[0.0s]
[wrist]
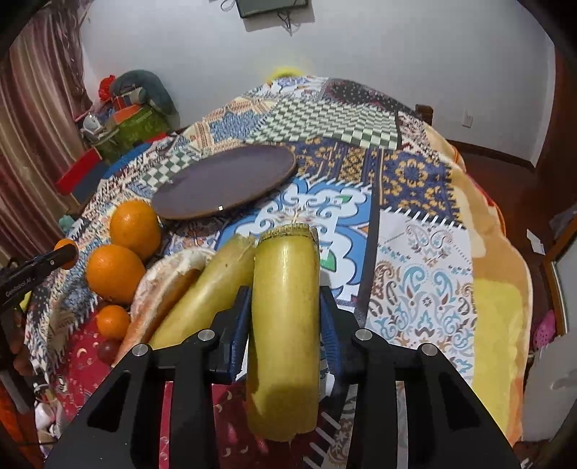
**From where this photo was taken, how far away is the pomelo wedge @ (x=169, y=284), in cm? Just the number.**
12.5

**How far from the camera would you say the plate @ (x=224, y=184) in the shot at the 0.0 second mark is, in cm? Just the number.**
27.3

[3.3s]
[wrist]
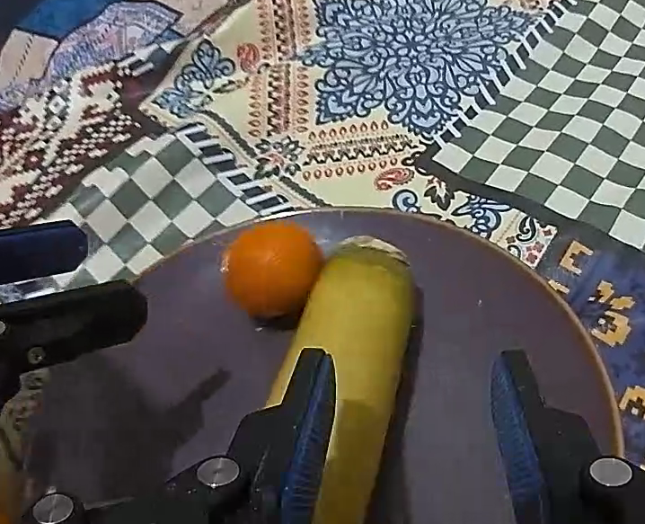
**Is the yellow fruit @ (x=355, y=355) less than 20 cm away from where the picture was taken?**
Yes

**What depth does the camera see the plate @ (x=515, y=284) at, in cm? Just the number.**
18.2

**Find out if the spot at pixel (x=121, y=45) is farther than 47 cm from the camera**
Yes

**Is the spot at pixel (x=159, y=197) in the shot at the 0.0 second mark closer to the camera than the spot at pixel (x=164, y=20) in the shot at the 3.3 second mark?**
Yes

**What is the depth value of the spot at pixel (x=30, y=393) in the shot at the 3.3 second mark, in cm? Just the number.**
20.7

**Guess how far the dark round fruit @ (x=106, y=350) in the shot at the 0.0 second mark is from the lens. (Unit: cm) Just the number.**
12.2

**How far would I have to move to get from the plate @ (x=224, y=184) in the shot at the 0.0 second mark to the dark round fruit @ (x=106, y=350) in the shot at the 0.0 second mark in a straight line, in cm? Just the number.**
23.1

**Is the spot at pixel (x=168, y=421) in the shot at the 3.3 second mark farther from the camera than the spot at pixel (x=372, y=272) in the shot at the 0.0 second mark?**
Yes

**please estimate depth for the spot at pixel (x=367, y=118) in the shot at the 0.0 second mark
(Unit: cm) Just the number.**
35.4

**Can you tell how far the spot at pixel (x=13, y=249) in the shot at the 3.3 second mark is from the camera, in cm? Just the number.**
16.9

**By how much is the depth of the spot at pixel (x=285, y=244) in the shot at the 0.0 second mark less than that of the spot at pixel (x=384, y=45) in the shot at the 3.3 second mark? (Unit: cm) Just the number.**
17.3

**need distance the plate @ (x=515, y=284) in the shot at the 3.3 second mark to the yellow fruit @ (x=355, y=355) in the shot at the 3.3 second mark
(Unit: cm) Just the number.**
6.2

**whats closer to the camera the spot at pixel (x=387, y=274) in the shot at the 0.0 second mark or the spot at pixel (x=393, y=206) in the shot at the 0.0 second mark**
spot at pixel (x=387, y=274) in the shot at the 0.0 second mark

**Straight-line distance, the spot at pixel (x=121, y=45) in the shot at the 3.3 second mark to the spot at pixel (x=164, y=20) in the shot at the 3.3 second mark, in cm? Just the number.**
7.5

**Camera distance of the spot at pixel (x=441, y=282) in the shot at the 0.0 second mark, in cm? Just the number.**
14.5

